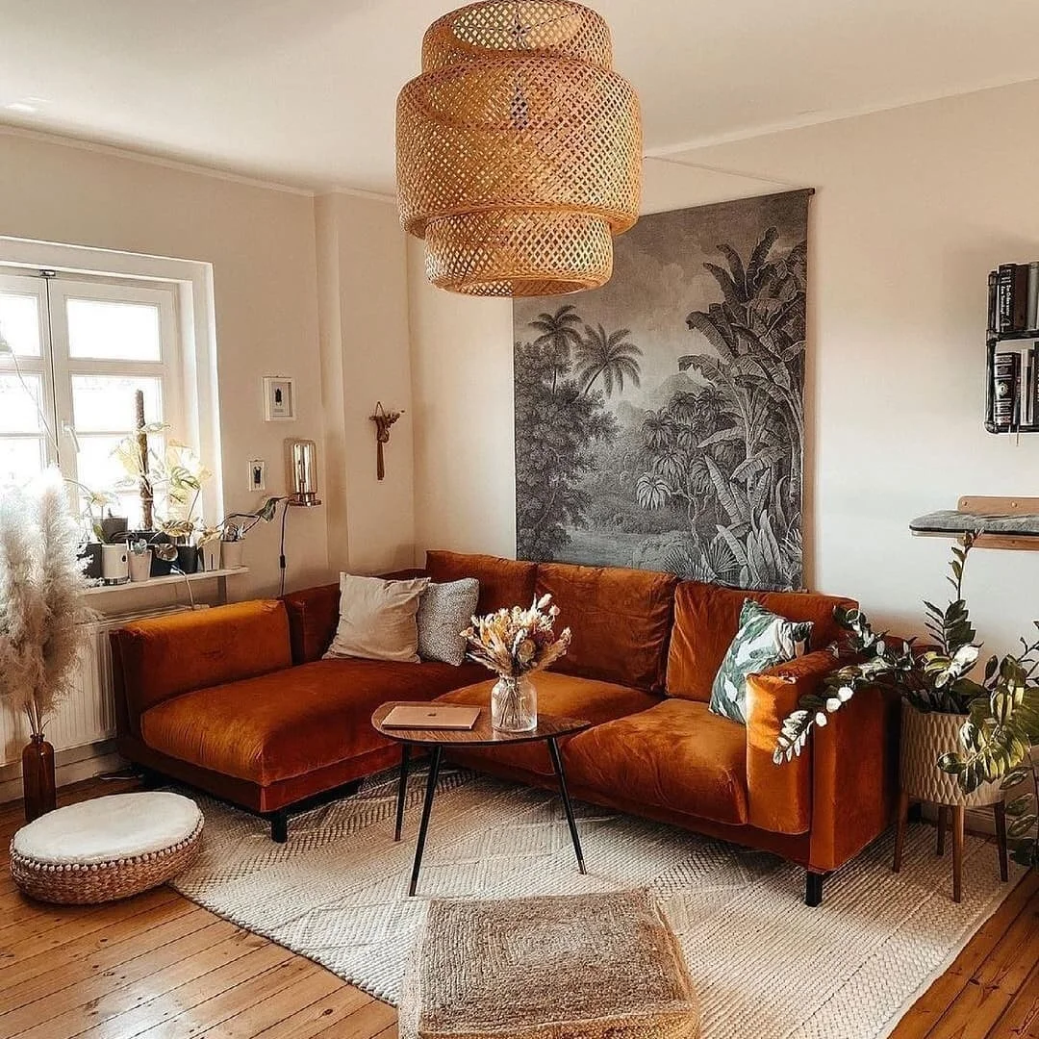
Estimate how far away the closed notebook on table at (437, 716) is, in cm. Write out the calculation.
Endpoints: (384, 716), (478, 719)
True size ≈ 30.1 cm
Size in pixels = √((478 − 384)² + (719 − 716)²) = 94 px
Focal length ≈ 990 px
Depth = focal length × true size ÷ size in pixels = 990 × 30.1 ÷ 94 = 317.0 cm
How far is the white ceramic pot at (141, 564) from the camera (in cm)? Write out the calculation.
Endpoints: (140, 550), (140, 582)
True size ≈ 13.2 cm
Size in pixels = 582 − 550 = 32 px
Depth = focal length × true size ÷ size in pixels = 990 × 13.2 ÷ 32 = 408.4 cm
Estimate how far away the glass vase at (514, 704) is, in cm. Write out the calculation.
Endpoints: (514, 678), (514, 733)
True size ≈ 17.5 cm
Size in pixels = 733 − 678 = 55 px
Depth = focal length × true size ÷ size in pixels = 990 × 17.5 ÷ 55 = 315.0 cm
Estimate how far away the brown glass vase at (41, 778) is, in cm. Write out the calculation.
Endpoints: (34, 735), (39, 817)
True size ≈ 29.4 cm
Size in pixels = √((39 − 34)² + (817 − 735)²) = 82 px
Depth = focal length × true size ÷ size in pixels = 990 × 29.4 ÷ 82 = 355.0 cm
